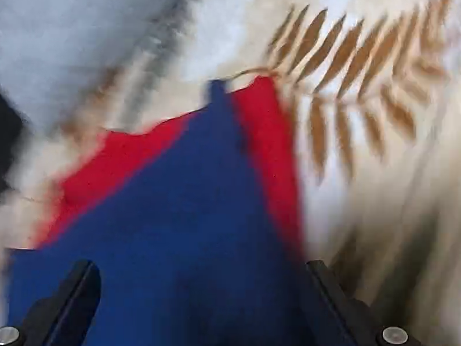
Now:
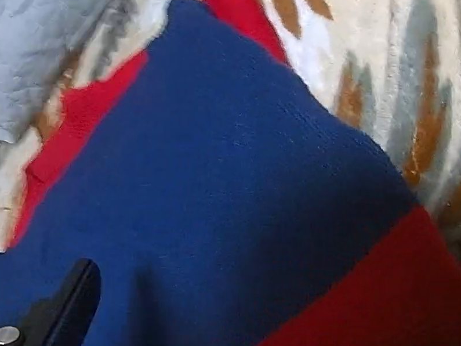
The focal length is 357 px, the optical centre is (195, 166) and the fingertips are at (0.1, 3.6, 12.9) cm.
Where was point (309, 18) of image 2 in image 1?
[334, 166]
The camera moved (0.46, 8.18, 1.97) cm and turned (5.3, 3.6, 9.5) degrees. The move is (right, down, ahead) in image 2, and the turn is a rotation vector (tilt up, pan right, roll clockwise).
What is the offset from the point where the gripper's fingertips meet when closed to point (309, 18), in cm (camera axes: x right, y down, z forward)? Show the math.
Match in image 1: (334, 166)
Lens distortion: too large to triangulate
Estimated depth ≈ 16.4 cm
Right of the camera ≈ 5.8 cm
Down from the camera ≈ -7.6 cm
From the fingertips = (right, down, depth) − fingertips = (5.8, -7.6, 16.4) − (0.1, 3.6, 12.9) = (5.7, -11.2, 3.5) cm
If I closed now, would that point be between the fingertips? no
